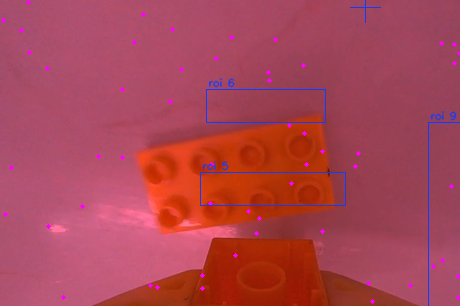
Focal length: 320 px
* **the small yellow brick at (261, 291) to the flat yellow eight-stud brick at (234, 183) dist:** 3.7 cm
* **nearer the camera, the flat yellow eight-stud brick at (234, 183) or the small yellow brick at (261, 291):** the small yellow brick
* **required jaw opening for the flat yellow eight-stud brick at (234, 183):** 3.1 cm
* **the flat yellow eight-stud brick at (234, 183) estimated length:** 6.2 cm
